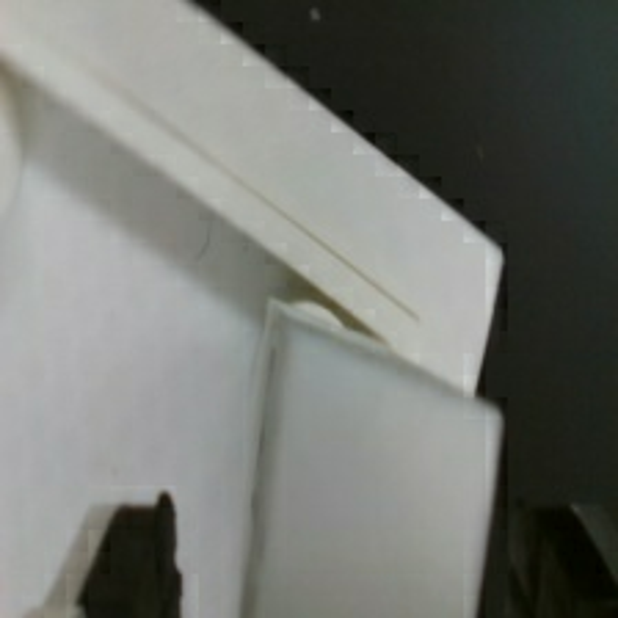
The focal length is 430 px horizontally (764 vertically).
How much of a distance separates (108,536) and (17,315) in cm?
8.9

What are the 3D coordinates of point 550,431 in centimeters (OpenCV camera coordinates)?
(8.8, 2.7, 16.3)

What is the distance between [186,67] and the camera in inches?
4.66

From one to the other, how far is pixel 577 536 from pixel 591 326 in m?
0.108

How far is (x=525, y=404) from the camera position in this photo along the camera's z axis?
16.1 centimetres

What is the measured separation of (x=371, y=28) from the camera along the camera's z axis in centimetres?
15.2

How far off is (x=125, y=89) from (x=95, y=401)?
6.0 centimetres

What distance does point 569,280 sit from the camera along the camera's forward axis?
6.38 inches

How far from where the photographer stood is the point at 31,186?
0.453ft

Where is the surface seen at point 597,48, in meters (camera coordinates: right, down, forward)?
(0.105, -0.053, 0.161)

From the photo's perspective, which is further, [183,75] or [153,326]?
[153,326]

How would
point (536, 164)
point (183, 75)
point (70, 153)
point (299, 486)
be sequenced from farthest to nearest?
point (536, 164) > point (70, 153) > point (183, 75) > point (299, 486)

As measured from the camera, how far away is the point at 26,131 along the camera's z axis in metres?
0.137

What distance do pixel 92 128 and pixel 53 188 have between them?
0.016 m

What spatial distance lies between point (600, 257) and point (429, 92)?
0.243ft

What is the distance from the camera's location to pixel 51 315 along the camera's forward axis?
14.0cm

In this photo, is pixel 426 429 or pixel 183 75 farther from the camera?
pixel 183 75

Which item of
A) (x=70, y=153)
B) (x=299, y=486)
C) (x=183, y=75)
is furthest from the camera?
(x=70, y=153)

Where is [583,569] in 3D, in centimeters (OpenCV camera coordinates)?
(4.4, 2.5, 7.2)

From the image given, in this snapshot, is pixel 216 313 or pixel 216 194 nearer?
pixel 216 194

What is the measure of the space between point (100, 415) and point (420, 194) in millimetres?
109

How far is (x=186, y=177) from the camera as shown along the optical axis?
4.67 inches

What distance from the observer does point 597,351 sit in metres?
0.164
